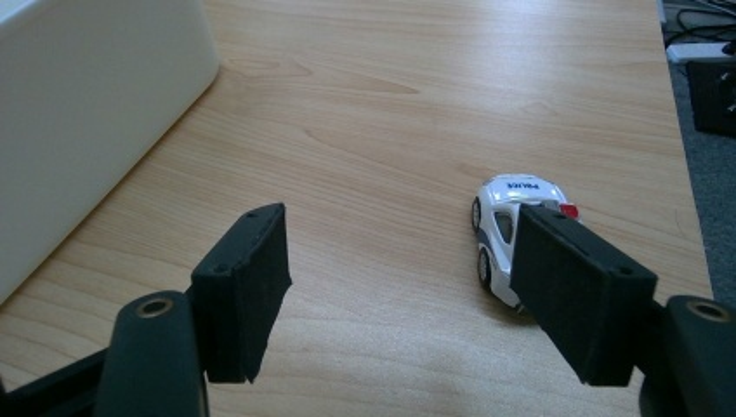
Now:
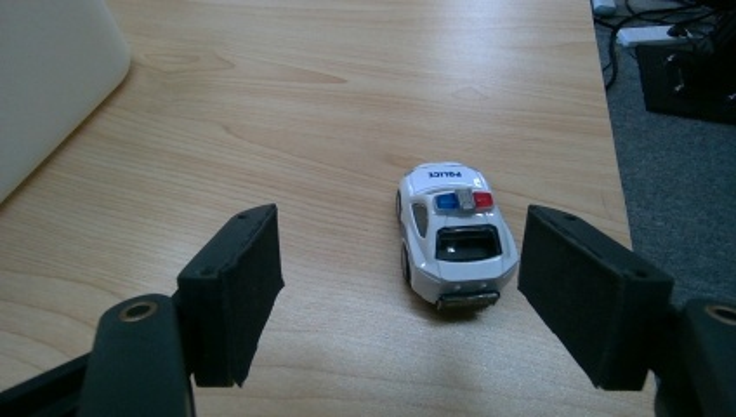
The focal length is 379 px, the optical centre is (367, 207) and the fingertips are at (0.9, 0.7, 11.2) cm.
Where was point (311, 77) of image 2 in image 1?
[385, 86]
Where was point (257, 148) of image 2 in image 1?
[337, 152]
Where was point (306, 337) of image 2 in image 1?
[389, 331]
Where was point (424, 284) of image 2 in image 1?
[506, 288]
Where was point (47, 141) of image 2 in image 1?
[151, 137]
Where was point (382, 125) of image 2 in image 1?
[455, 136]
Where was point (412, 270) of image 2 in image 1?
[494, 274]
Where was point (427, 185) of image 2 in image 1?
[507, 195]
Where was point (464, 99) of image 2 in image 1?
[533, 114]
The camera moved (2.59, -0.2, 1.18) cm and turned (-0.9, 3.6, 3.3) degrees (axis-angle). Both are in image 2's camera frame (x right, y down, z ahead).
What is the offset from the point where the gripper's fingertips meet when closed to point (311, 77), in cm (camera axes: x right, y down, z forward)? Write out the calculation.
Same point in image 1: (385, 86)
Lens distortion: small
Without the rotation = (385, 86) rotated by (0.9, -3.6, -3.3) degrees = (354, 79)
Shift in x = 354 - 311 = 43 px
Pixels from centre = 354 - 367 = -13 px
Depth = (focal length · move right - pixels from centre · move ahead) / shift = (379 · 2.59 - (-13) · 1.18) / 43 = (981.61 - (-15.34)) / 43 = 996.95 / 43 = 23.2 cm
Right of the camera = (x - centre x) · depth / focal length = (311 - 367) · 23.2 / 379 = -3.4 cm
Down from the camera = (y - centre y) · depth / focal length = (77 - 207) · 23.2 / 379 = -8.0 cm
Offset = (right, down, depth) - fingertips = (-3.4, -8.0, 23.2) - (0.9, 0.7, 11.2) = (-4.3, -8.7, 12.0) cm
Would closing now pinch that exact spot? no
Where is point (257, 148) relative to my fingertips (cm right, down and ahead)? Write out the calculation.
Same point in image 1: (337, 152)
Lens distortion: small
Without the rotation = (337, 152) rotated by (0.9, -3.6, -3.3) degrees = (309, 148)
Shift in x = 309 - 257 = 52 px
Pixels from centre = 309 - 367 = -58 px
Depth = (focal length · move right - pixels from centre · move ahead) / shift = (379 · 2.59 - (-58) · 1.18) / 52 = (981.61 - (-68.44)) / 52 = 1050.05 / 52 = 20.2 cm
Right of the camera = (x - centre x) · depth / focal length = (257 - 367) · 20.2 / 379 = -5.9 cm
Down from the camera = (y - centre y) · depth / focal length = (148 - 207) · 20.2 / 379 = -3.1 cm
Offset = (right, down, depth) - fingertips = (-5.9, -3.1, 20.2) - (0.9, 0.7, 11.2) = (-6.8, -3.8, 9.0) cm
Would closing now pinch that exact spot? no
